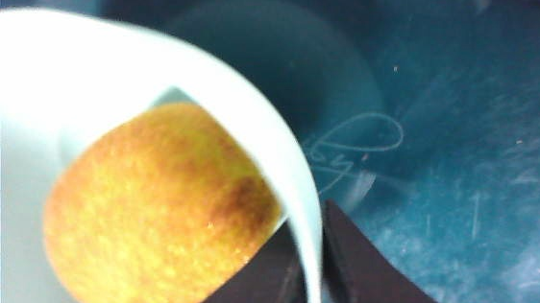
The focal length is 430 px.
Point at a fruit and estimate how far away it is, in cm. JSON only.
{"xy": [163, 208], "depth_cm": 10.3}
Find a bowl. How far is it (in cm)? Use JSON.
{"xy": [80, 74], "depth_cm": 12.5}
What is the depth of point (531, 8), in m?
0.117
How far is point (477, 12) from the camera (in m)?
0.120
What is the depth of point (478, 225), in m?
0.136
